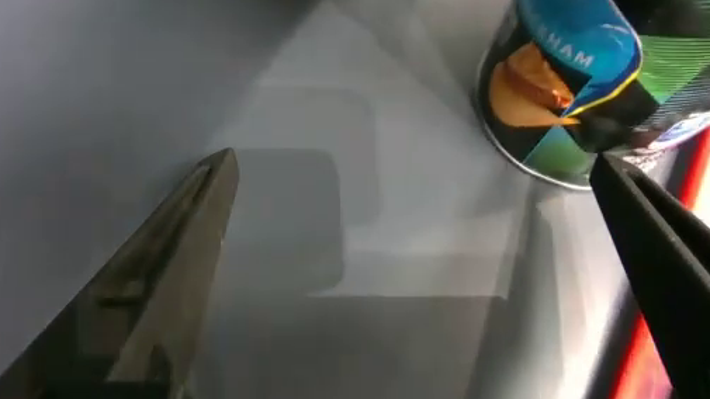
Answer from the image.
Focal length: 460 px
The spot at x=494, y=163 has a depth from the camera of 153 mm.
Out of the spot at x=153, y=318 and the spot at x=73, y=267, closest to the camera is the spot at x=153, y=318.
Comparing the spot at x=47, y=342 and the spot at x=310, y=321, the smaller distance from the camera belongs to the spot at x=47, y=342.
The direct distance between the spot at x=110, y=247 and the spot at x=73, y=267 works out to 12 mm.
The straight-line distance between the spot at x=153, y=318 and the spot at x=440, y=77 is 125 mm.
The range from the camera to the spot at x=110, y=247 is 150 mm.
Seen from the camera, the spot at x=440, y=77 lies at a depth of 165 mm.
